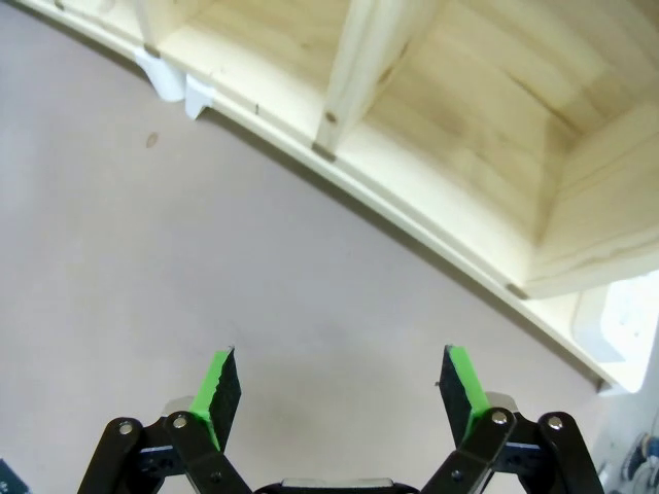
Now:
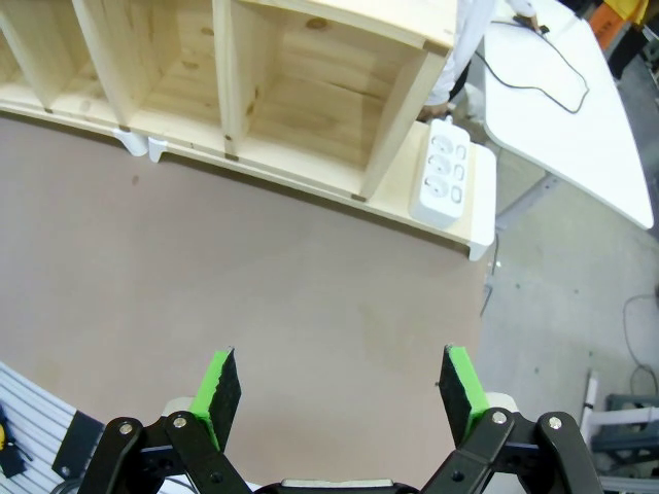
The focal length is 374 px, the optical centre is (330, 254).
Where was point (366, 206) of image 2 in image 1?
[518, 303]
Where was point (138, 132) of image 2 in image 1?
[173, 62]
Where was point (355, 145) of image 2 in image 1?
[529, 194]
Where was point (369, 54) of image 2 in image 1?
[595, 58]
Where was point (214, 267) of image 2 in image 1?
[244, 332]
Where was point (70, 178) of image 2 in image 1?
[62, 111]
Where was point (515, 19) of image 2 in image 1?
out of view
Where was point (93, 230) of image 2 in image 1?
[69, 205]
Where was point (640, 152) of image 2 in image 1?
out of view
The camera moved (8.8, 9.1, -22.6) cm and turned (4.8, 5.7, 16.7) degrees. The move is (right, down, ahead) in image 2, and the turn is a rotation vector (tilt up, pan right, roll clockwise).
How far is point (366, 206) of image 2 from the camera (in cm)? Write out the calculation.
Same point in image 1: (518, 303)
Lens distortion: too large to triangulate
Estimated depth ~ 53.0 cm
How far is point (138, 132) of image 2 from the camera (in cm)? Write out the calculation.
Same point in image 1: (173, 62)
Lens distortion: too large to triangulate
Estimated depth ~ 49.4 cm
